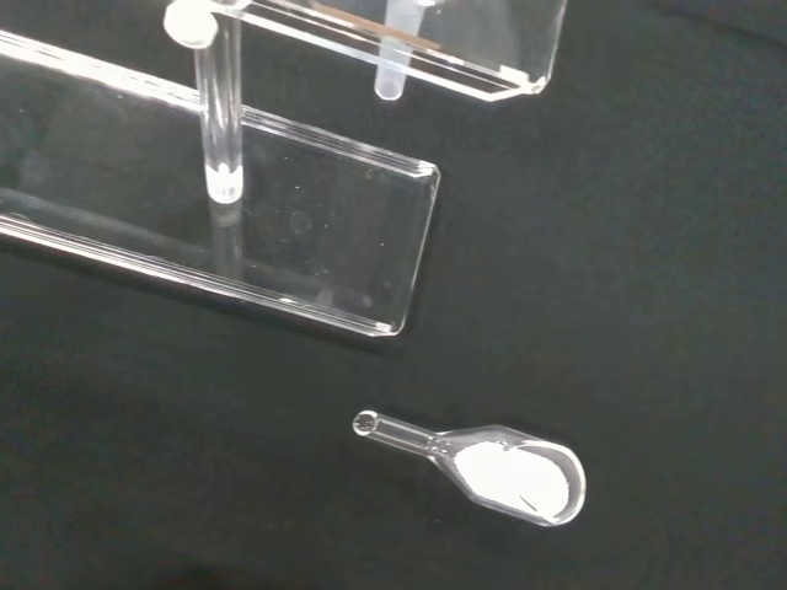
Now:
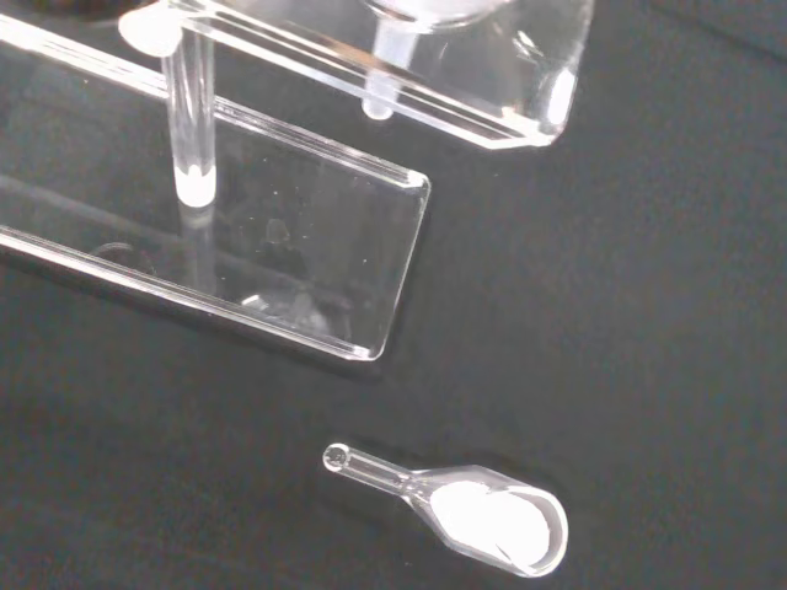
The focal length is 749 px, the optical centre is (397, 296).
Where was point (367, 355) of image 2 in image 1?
[388, 330]
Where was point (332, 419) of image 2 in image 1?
[360, 390]
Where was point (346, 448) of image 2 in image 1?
[374, 414]
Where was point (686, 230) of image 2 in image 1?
[683, 204]
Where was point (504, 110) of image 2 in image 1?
[501, 65]
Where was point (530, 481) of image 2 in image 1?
[548, 437]
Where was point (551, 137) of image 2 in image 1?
[541, 85]
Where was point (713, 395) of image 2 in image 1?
[719, 355]
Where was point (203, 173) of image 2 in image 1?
[231, 171]
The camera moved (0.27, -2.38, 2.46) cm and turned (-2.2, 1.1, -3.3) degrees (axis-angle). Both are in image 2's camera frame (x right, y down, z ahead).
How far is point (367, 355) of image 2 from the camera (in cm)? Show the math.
Match in image 1: (388, 330)
Lens distortion: small
Corrected for the turn = (388, 330) rotated by (2.2, -1.1, 3.3) degrees = (373, 300)
Shift in y = 300 − 355 = -55 px
Pixels from centre = 300 − 296 = 4 px
Depth = (focal length × move down − pixels from centre × move ahead) / shift = (749 × (-2.38) − 4 × 2.46) / (-55) = (-1782.62 − 9.84) / (-55) = -1792.46 / (-55) = 32.6 cm
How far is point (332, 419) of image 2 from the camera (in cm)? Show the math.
Match in image 1: (360, 390)
Lens distortion: small
Corrected for the turn = (360, 390) rotated by (2.2, -1.1, 3.3) degrees = (341, 358)
Shift in y = 358 − 419 = -61 px
Pixels from centre = 358 − 296 = 62 px
Depth = (focal length × move down − pixels from centre × move ahead) / shift = (749 × (-2.38) − 62 × 2.46) / (-61) = (-1782.62 − 152.52) / (-61) = -1935.14 / (-61) = 31.7 cm
